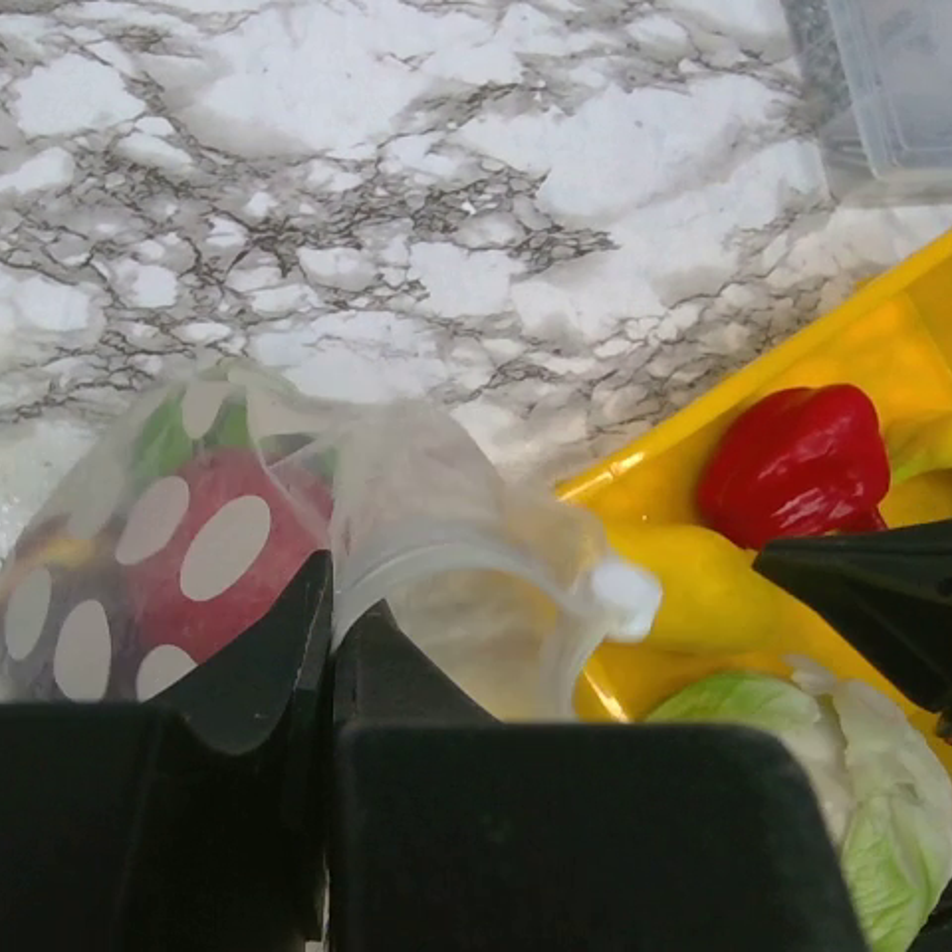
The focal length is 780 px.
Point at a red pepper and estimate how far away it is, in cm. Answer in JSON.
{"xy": [798, 467], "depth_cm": 37.8}
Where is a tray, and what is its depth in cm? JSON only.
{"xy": [913, 338], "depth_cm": 48.8}
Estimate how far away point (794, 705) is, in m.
0.338
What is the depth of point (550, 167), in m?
0.433
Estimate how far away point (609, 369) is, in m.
0.425
